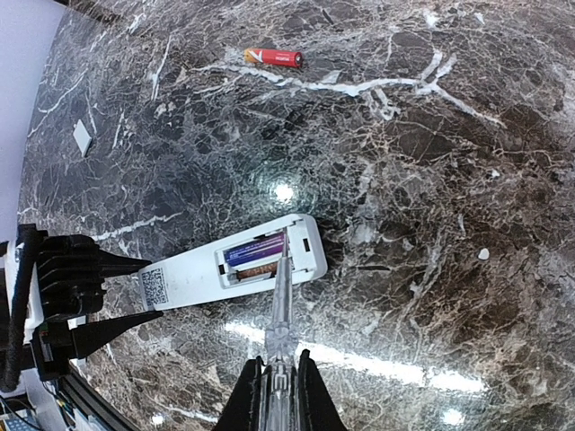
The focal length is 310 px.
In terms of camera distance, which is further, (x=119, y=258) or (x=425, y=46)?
(x=119, y=258)

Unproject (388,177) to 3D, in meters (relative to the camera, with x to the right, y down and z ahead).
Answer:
(0.058, -0.020, 0.156)

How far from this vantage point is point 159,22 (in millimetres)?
267

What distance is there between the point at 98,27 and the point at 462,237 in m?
0.52

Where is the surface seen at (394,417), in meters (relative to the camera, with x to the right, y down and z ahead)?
(0.067, 0.116, 0.143)

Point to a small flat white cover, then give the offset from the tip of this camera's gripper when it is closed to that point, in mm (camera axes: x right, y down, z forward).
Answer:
(83, 137), offset (-245, -149, 229)

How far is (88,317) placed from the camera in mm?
299

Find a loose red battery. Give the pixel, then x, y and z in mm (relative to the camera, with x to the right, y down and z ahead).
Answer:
(273, 57), at (-4, -103, 183)

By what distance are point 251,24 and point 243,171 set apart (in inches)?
4.68

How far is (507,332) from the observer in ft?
0.39

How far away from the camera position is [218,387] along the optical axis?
20.3 cm

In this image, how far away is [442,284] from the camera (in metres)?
0.14

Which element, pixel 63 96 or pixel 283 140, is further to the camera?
pixel 63 96

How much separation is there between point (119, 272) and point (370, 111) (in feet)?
0.66

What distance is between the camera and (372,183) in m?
0.16

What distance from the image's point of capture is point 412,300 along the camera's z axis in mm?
146

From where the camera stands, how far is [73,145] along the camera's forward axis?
0.34m

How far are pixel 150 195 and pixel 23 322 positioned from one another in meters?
0.17

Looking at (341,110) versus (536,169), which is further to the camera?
(341,110)
